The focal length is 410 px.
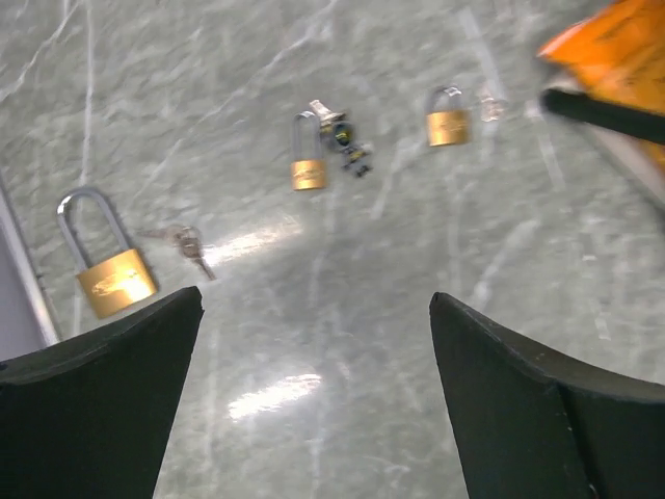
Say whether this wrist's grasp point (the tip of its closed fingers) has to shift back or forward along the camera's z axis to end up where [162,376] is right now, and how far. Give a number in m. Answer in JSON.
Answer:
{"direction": "back", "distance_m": 0.032}

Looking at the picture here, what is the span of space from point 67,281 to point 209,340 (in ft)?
0.458

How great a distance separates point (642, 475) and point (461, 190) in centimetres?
37.4

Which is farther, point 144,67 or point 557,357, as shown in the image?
point 144,67

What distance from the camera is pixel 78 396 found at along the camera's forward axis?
0.259 ft

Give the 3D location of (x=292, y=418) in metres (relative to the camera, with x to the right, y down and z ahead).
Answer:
(-0.037, 0.160, 0.390)

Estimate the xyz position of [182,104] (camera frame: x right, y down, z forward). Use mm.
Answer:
(-139, -138, 377)

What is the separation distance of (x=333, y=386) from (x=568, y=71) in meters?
0.373

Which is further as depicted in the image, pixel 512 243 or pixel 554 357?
pixel 512 243

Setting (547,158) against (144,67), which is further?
(547,158)

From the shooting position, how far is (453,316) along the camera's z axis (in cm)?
12.3

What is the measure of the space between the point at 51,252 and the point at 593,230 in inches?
20.91

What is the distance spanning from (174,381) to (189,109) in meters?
0.317

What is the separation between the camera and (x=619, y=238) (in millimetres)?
423

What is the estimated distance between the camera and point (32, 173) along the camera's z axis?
1.196ft

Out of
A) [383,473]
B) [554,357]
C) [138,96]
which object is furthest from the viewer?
[383,473]

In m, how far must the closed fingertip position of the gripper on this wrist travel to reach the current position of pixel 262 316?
0.248

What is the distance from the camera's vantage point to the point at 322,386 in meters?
0.393

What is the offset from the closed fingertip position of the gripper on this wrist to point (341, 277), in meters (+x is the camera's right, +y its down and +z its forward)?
(0.016, 0.006, 0.244)

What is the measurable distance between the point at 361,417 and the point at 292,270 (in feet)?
0.520

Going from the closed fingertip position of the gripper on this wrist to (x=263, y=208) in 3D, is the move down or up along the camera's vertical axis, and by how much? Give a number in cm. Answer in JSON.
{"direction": "up", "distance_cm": 5.9}

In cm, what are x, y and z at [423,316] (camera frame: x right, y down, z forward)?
(9.1, 6.4, 40.2)

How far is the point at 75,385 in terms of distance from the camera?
7.8cm

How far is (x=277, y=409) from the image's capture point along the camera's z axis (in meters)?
0.389

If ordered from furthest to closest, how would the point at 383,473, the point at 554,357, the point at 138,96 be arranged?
the point at 383,473 → the point at 138,96 → the point at 554,357

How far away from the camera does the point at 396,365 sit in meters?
0.400

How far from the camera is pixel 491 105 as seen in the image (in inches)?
16.02
